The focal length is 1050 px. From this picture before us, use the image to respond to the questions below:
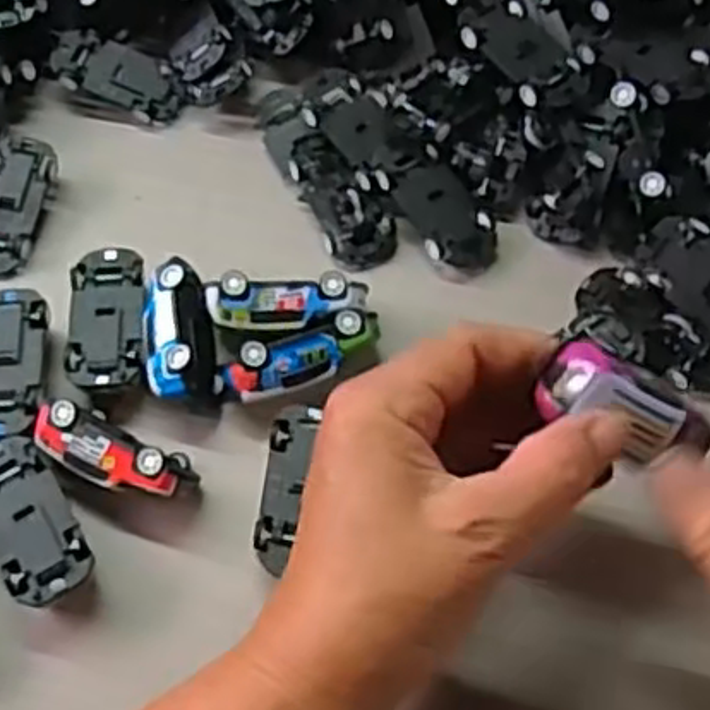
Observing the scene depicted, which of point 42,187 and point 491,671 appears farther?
point 42,187

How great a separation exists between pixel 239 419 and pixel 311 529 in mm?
106

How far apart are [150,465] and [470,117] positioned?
200mm

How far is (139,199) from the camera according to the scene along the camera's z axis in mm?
450

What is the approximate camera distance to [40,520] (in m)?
0.355

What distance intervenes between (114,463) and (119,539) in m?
0.028

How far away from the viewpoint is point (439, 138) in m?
0.436

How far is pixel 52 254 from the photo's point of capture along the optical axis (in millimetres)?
434

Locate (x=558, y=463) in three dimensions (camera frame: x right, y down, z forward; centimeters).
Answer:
(5.6, 3.0, 29.8)

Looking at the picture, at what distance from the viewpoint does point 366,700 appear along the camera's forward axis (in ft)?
0.925

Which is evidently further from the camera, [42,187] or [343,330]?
[42,187]

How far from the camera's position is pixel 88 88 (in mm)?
464

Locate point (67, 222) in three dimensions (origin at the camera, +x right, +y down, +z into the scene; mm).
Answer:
(-124, -57, 443)

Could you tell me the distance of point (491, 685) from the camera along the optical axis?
0.353m

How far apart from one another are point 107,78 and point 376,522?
0.900 feet

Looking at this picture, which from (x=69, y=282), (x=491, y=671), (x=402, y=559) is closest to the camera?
(x=402, y=559)

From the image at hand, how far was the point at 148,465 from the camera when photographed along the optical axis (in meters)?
0.358

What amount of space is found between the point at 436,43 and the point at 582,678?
10.62 inches

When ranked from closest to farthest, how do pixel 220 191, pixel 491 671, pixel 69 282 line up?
1. pixel 491 671
2. pixel 69 282
3. pixel 220 191

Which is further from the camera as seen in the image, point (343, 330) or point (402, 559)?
point (343, 330)

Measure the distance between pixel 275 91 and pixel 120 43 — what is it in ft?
0.260

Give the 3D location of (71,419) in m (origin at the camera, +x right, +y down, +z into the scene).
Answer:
(-0.100, 0.023, 0.366)

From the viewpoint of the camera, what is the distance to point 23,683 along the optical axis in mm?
355
